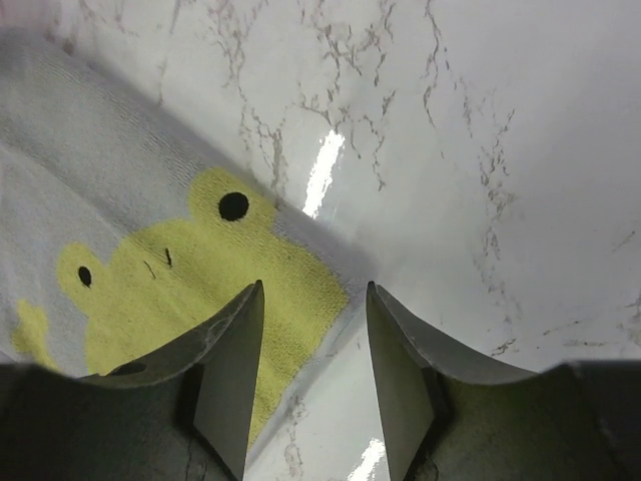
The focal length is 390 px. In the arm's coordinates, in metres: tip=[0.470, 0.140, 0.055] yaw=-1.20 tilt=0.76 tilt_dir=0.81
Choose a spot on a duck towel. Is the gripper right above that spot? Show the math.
Duck towel: pixel (132, 234)
Spot straight below the gripper: (341, 274)
Error right in the image ≈ -0.124 m
Error up in the image ≈ 0.010 m
Image right, in the arm's axes = (cos(yaw), sin(yaw)) = (cos(-1.20), sin(-1.20)) = (0.362, -0.932)
Image up, in the arm's axes = (-sin(yaw), cos(yaw)) = (0.932, 0.362)
Move = error right × image right + error up × image up = -0.124 × (0.362, -0.932) + 0.010 × (0.932, 0.362) = (-0.036, 0.119) m
Target = tip + move = (0.470, 0.140) + (-0.036, 0.119) = (0.434, 0.259) m
Length of the move = √((-0.036)² + 0.119²) = 0.124 m
Lined up (within 0.02 m)? 0.124 ≥ 0.02, so no
